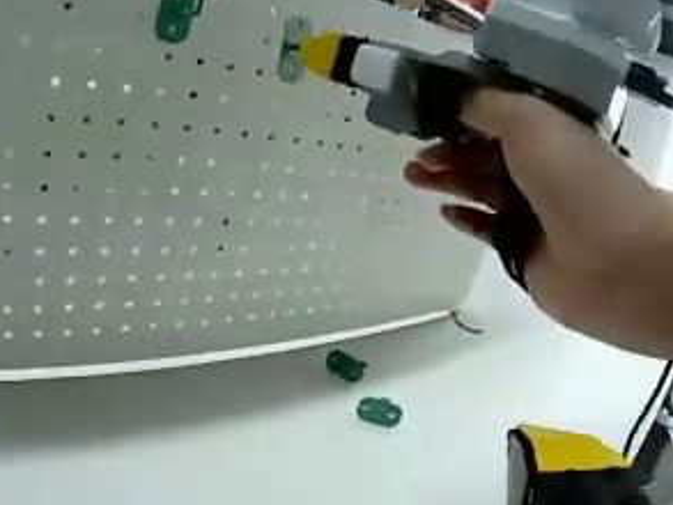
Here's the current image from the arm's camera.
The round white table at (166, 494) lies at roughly 31cm from the camera.
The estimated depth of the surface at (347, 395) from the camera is 49cm.
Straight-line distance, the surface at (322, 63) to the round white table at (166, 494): 31cm.
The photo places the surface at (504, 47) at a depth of 18cm.
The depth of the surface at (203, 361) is 46cm.
